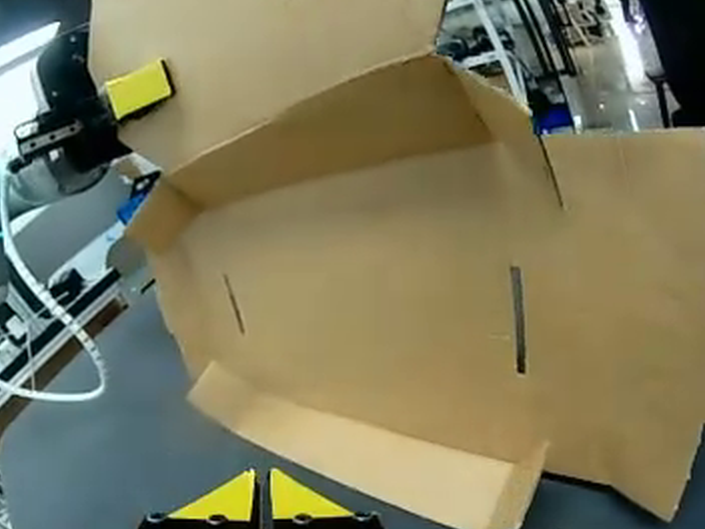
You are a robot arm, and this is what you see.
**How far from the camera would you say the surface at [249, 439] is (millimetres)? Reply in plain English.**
From where the picture was taken, the surface at [249, 439] is about 261 millimetres away.

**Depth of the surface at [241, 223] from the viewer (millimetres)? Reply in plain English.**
From where the picture was taken, the surface at [241, 223] is about 245 millimetres away.

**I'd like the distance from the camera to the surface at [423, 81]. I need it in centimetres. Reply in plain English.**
The surface at [423, 81] sits 13.0 centimetres from the camera.

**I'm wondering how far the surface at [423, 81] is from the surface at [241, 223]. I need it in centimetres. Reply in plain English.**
Straight-line distance, the surface at [241, 223] to the surface at [423, 81]: 15.0 centimetres.

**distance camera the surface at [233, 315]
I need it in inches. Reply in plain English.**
The surface at [233, 315] lies at roughly 11.0 inches from the camera.

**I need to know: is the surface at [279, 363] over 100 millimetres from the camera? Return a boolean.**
True

